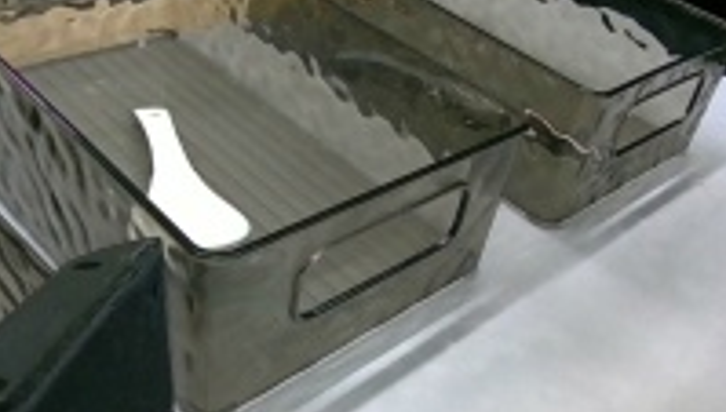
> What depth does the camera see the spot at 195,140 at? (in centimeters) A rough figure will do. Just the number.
39
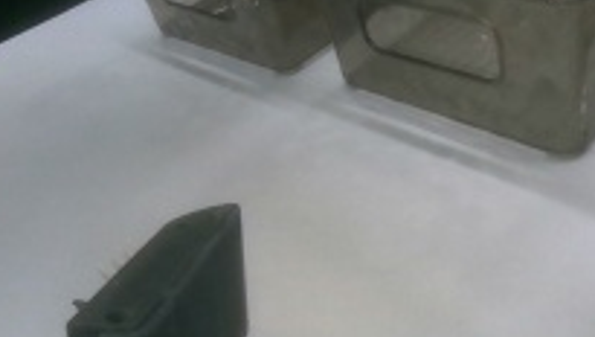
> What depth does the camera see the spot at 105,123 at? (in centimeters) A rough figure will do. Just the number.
41
